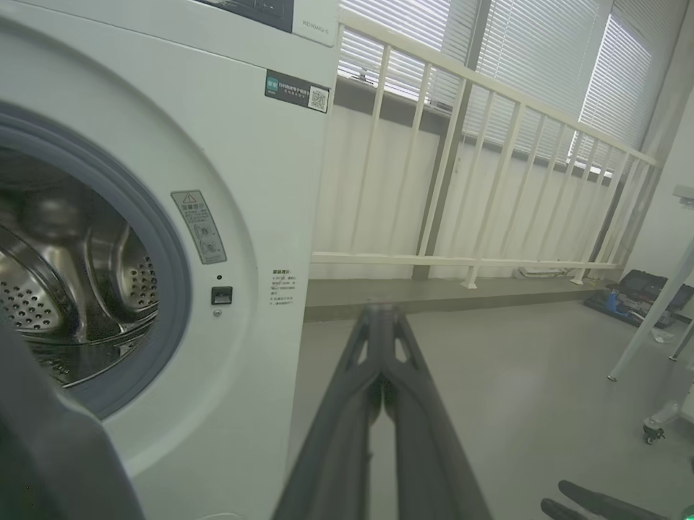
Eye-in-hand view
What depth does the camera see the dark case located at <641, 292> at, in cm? About 205.0 cm.
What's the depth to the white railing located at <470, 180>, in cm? About 160.8 cm.
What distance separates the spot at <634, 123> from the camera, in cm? About 187.5 cm.
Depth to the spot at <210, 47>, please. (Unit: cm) About 33.6 cm.
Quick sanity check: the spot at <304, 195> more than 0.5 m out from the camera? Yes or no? No.
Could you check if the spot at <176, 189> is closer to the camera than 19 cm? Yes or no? No.
